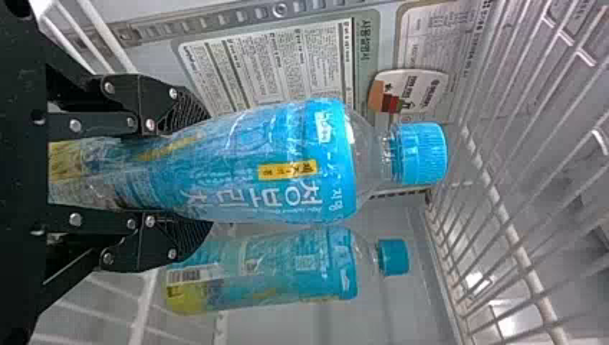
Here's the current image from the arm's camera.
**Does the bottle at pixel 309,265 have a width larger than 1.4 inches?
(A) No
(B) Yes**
B

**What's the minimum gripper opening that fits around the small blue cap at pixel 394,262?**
0.9 inches

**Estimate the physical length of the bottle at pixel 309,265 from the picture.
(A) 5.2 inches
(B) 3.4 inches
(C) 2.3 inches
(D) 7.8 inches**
D

